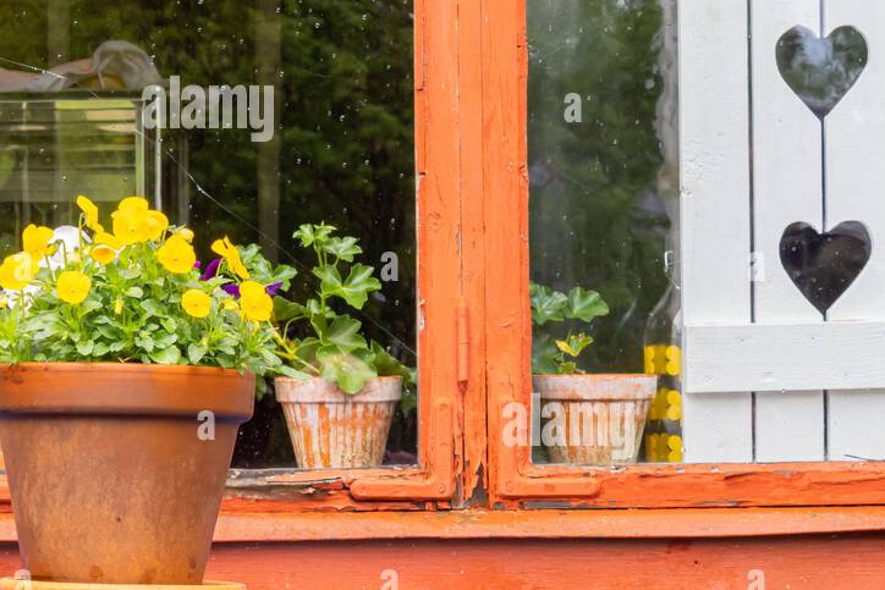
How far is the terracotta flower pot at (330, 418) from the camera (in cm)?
466.4
